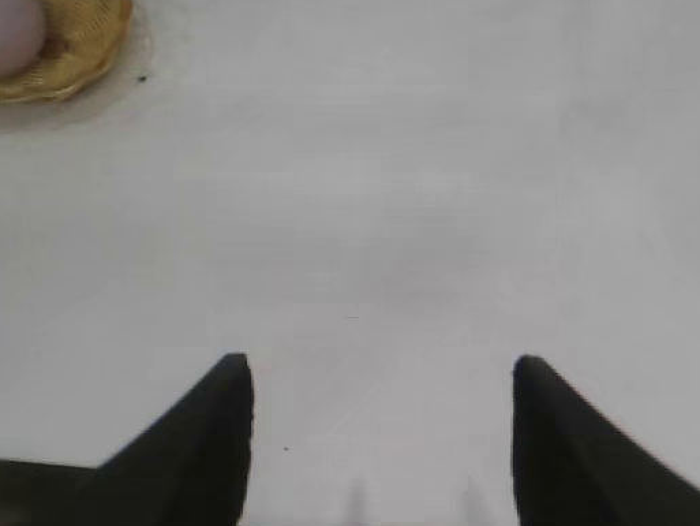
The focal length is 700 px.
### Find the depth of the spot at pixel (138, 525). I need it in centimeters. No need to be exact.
7 cm.

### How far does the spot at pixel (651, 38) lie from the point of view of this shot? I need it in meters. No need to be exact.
0.41 m.

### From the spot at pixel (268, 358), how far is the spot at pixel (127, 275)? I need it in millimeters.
91 mm.

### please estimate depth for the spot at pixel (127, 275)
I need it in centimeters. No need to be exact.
38 cm.

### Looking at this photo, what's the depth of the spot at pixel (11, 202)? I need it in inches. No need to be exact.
16 in.

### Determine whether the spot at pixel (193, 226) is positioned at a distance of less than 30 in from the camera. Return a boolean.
True

